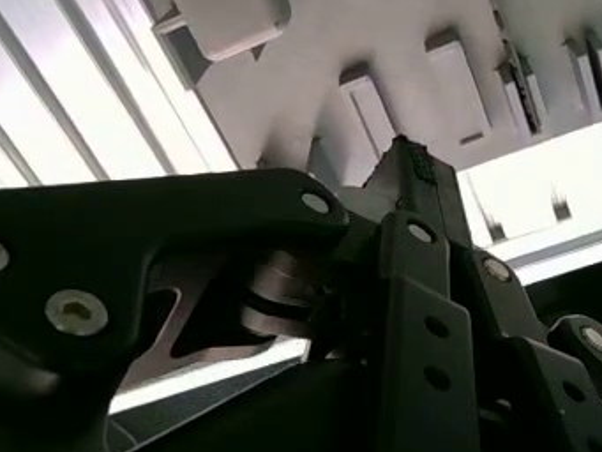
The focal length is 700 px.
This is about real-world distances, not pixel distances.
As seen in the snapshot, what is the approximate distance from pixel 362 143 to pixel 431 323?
0.951ft

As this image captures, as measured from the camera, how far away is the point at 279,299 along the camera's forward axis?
0.116m

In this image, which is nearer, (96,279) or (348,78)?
(96,279)

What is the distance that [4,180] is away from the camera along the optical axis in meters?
0.424

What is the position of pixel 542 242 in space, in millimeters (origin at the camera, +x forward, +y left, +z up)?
(408, -145, -10)

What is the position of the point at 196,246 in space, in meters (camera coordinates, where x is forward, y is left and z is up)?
(0.099, 0.014, -0.003)

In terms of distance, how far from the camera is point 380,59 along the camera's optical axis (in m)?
0.354

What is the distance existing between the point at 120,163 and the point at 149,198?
12.62 inches

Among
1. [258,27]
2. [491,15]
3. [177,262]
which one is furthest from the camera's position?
[491,15]

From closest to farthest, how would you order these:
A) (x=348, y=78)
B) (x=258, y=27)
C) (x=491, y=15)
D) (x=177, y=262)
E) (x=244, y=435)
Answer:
(x=244, y=435), (x=177, y=262), (x=258, y=27), (x=491, y=15), (x=348, y=78)

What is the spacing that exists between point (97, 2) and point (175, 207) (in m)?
0.295

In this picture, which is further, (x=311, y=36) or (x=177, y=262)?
(x=311, y=36)

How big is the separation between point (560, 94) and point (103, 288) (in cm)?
32.0

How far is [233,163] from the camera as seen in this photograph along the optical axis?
401 mm

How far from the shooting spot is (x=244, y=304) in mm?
117

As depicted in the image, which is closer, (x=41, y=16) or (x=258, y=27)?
(x=258, y=27)

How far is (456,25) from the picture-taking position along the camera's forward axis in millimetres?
340

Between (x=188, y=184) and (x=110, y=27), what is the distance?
29.0 cm

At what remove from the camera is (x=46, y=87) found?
1.275 feet

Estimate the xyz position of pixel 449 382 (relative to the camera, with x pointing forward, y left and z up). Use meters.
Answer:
(0.084, -0.018, -0.019)

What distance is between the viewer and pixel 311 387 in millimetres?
86

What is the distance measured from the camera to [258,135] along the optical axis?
0.385m
